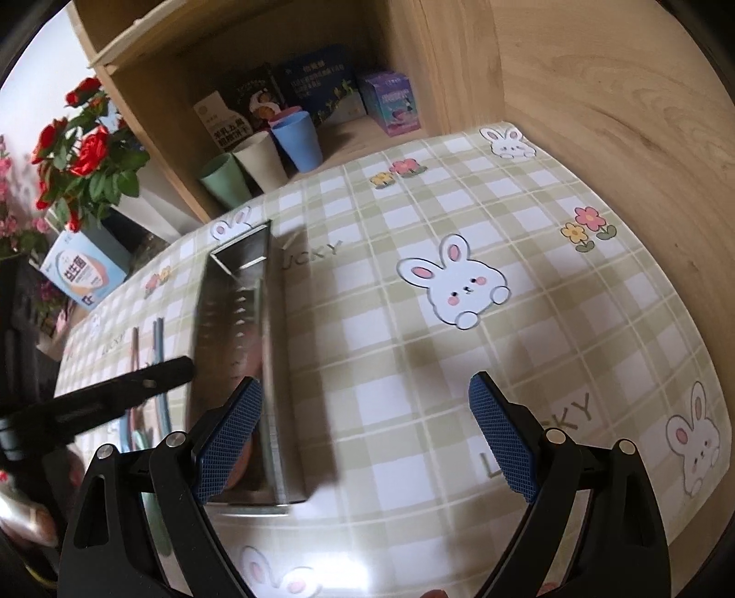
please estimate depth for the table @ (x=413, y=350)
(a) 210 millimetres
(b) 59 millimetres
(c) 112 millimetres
(a) 210 millimetres

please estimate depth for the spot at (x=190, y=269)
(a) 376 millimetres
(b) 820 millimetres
(a) 376 millimetres

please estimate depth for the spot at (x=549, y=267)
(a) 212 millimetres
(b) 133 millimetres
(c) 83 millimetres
(a) 212 millimetres

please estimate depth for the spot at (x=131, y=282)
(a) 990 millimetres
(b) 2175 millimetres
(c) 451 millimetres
(c) 451 millimetres

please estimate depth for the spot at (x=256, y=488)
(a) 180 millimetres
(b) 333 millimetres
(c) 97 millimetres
(a) 180 millimetres

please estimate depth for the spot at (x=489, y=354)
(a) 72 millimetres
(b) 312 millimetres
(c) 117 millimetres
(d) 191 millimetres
(d) 191 millimetres

